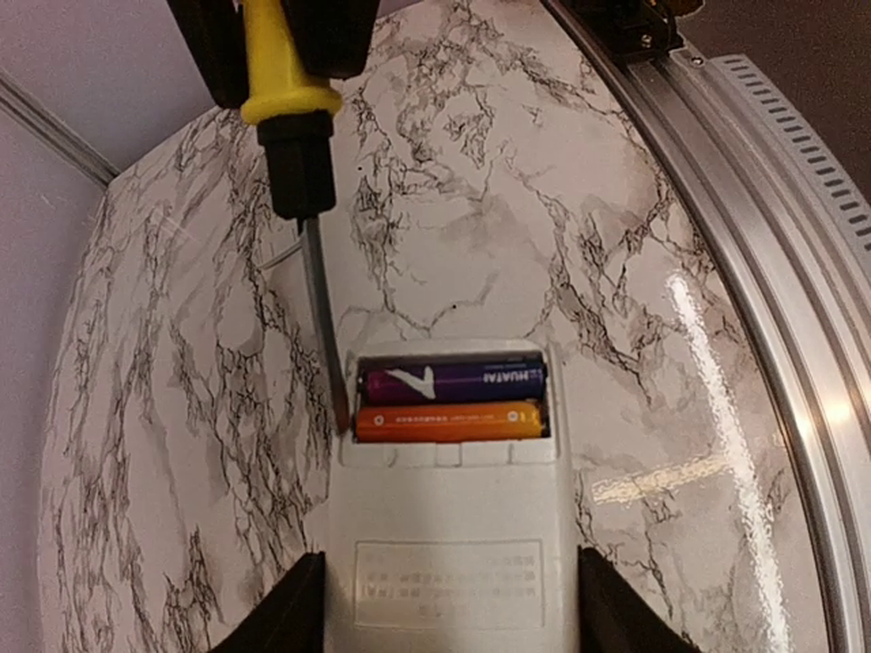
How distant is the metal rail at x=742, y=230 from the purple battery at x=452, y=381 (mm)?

234 mm.

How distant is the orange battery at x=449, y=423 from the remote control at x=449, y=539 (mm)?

26 mm.

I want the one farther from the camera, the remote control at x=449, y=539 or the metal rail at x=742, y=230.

The metal rail.

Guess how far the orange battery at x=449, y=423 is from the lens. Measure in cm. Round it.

10 cm.

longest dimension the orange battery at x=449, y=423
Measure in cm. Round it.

4 cm.

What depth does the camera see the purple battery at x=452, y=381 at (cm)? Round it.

11 cm.

